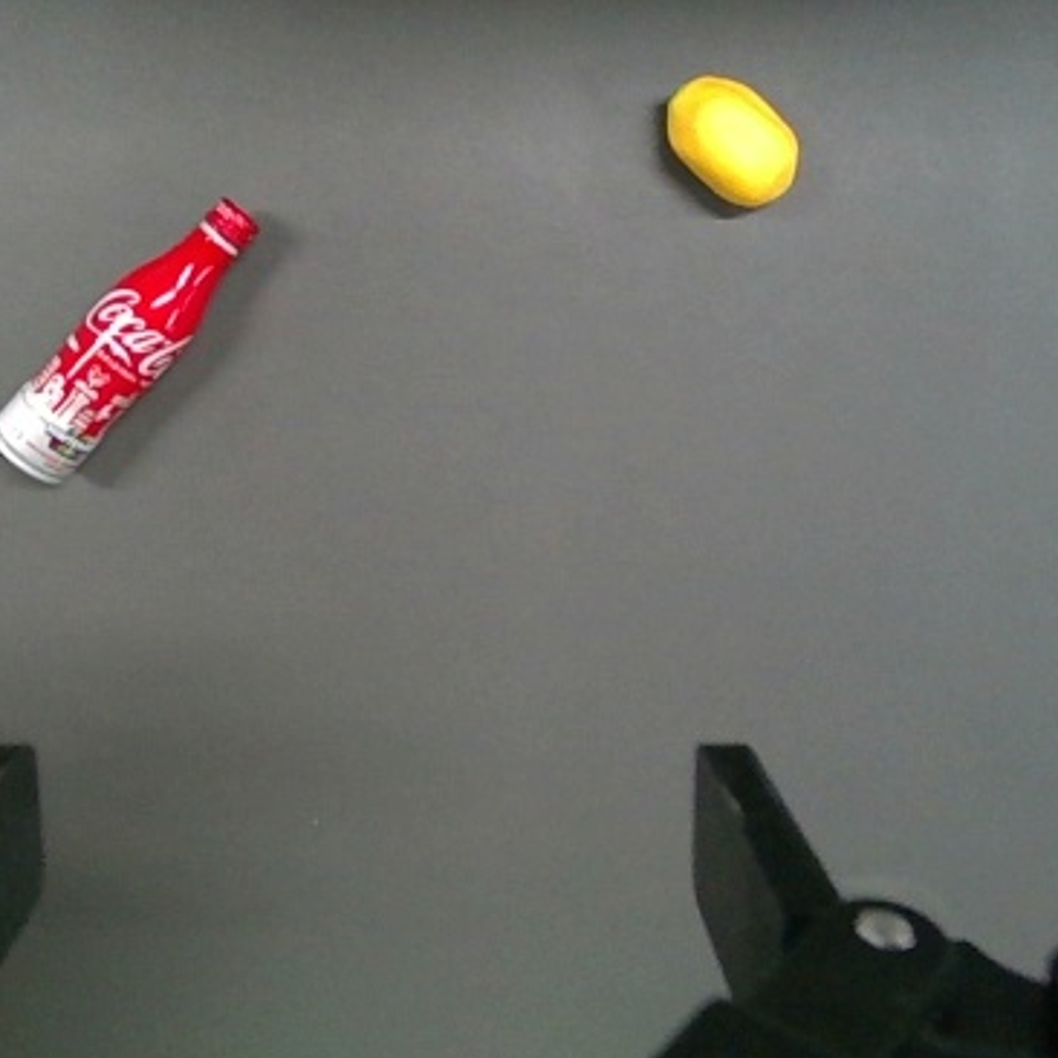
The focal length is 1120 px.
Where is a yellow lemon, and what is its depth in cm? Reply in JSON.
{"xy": [729, 134], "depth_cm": 60.5}
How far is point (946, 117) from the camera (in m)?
0.648
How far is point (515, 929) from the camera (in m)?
0.689
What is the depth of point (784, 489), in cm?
66.5
